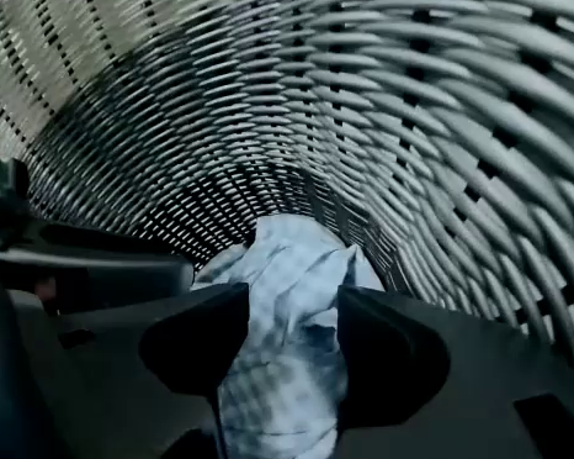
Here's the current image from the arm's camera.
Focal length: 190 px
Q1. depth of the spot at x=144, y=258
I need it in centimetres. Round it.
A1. Close to 16 cm.

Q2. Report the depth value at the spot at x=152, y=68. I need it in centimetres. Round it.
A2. The camera is 10 cm from the spot at x=152, y=68.

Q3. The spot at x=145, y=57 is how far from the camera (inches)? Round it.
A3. Looks like 4 in.

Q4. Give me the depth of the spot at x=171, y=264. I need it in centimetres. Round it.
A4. Close to 17 cm.

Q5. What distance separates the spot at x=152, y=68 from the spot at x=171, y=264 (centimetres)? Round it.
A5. My estimate is 18 cm.

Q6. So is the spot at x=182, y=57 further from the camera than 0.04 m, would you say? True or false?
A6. True.

